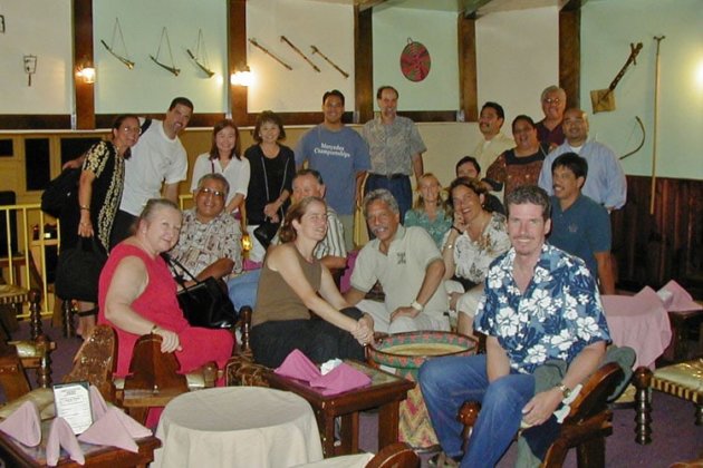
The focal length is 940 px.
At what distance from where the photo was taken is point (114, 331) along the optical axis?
3484mm

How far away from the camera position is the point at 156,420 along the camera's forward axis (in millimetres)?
4082

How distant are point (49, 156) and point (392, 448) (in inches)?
310

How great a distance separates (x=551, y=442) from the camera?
3.30 meters

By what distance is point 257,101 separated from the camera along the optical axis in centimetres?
903

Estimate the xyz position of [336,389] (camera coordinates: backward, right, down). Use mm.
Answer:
(-3461, -55, 573)

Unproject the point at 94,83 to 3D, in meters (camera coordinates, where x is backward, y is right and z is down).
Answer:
(-8.03, -2.20, -1.29)

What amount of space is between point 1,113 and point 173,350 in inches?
175

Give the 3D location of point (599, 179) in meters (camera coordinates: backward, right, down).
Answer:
(-6.22, 1.64, -0.36)

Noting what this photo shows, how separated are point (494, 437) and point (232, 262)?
246cm

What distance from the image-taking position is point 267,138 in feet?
21.2

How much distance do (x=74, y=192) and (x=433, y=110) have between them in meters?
5.15

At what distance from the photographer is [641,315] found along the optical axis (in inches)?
181

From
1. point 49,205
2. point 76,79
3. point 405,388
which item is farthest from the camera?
point 76,79

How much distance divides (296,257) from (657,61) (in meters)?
5.28

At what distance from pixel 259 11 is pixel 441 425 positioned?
605cm

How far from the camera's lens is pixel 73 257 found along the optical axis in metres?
5.33

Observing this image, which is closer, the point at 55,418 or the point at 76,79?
the point at 55,418

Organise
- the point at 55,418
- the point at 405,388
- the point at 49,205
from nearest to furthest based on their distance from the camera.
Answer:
the point at 55,418, the point at 405,388, the point at 49,205

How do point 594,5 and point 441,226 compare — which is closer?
point 441,226

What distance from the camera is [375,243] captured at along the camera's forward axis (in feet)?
16.6

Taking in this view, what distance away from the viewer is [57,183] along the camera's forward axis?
586 centimetres
